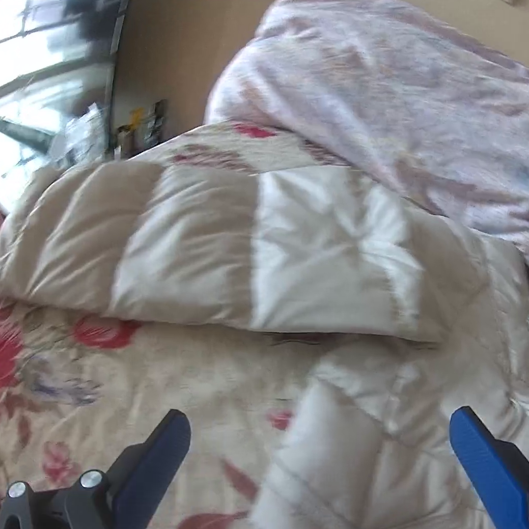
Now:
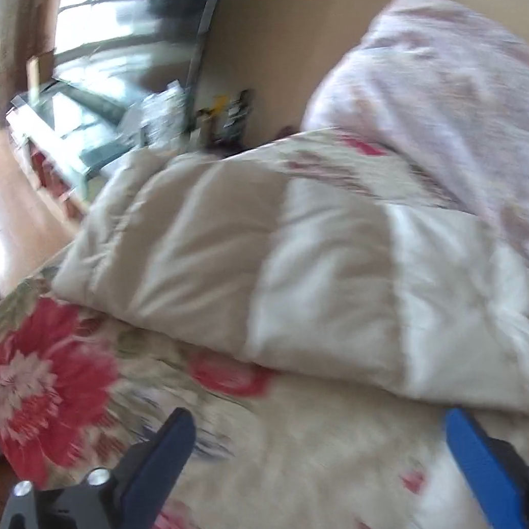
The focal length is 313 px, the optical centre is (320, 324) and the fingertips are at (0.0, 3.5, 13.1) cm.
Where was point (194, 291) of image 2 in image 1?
[69, 267]
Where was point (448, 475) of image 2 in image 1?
[309, 407]
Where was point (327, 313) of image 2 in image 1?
[171, 266]
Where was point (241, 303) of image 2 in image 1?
[107, 271]
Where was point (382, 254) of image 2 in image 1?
[239, 212]
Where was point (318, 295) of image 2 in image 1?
[166, 254]
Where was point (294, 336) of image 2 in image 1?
[141, 289]
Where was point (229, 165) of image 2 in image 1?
[110, 165]
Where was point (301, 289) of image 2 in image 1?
[153, 252]
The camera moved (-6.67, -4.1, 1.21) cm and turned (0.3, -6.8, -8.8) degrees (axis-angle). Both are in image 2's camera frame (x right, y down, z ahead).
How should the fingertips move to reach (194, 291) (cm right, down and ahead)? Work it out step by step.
Same point in image 1: (69, 267)
Lens distortion: too large to triangulate
Depth ~ 15.5 cm
Right of the camera ~ -6.7 cm
Down from the camera ~ -1.7 cm
From the fingertips = (right, down, depth) - fingertips = (-6.7, -1.7, 15.5) - (0.0, 3.5, 13.1) = (-6.7, -5.2, 2.4) cm
Would closing now pinch that exact spot? no
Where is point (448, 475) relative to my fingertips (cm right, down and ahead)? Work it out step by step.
Same point in image 1: (309, 407)
Lens distortion: too large to triangulate
Depth ~ 15.4 cm
Right of the camera ~ 7.4 cm
Down from the camera ~ 8.7 cm
From the fingertips = (right, down, depth) - fingertips = (7.4, 8.7, 15.4) - (0.0, 3.5, 13.1) = (7.4, 5.2, 2.3) cm
Would closing now pinch that exact spot? no
